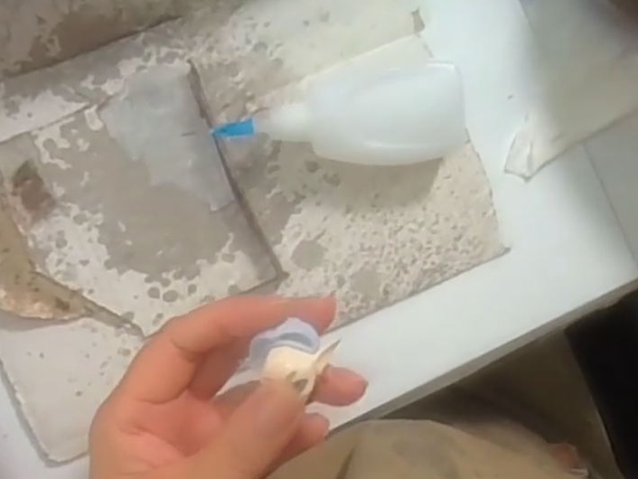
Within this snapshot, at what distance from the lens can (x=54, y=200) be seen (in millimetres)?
291

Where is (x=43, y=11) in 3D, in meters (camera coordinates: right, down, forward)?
(-0.107, -0.089, 0.263)

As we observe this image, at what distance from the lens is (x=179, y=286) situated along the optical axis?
0.968 feet

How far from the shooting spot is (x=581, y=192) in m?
0.336

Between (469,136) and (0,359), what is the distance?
0.766ft

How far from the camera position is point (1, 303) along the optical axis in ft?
0.925

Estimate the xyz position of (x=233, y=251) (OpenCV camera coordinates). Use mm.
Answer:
(-38, 6, 298)

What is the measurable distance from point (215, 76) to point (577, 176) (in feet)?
0.591

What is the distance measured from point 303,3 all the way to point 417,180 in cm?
9.5

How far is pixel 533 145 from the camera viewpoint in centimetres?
32.0

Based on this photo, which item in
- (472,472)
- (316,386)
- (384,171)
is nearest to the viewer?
(316,386)

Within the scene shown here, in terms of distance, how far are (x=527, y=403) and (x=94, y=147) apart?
0.301 metres

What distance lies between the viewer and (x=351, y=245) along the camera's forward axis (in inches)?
12.15

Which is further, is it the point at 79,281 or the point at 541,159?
the point at 541,159

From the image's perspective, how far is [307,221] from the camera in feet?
1.006

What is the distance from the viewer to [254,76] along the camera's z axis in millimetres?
305

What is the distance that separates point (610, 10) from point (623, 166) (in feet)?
0.239

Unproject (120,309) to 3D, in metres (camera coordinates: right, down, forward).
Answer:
(-0.087, 0.031, 0.291)

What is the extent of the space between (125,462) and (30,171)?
0.448ft

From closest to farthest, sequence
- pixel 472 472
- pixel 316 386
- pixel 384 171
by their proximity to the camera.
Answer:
pixel 316 386, pixel 472 472, pixel 384 171

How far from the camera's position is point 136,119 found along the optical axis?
0.968ft
